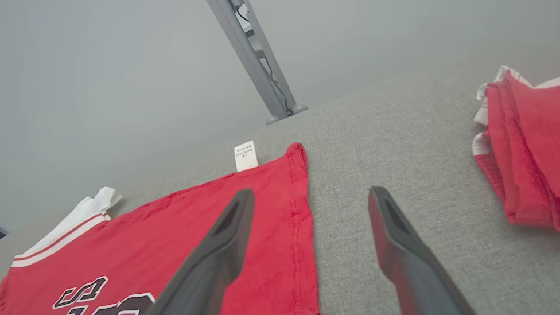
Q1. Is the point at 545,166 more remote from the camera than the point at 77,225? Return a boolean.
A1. False

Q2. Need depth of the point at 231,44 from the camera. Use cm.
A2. 62.5 centimeters

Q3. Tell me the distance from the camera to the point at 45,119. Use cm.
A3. 72.8 centimeters

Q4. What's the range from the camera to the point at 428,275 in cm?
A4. 6.4 centimeters

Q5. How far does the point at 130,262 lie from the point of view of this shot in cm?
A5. 28.7 centimeters

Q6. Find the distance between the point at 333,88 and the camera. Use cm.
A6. 67.5 centimeters

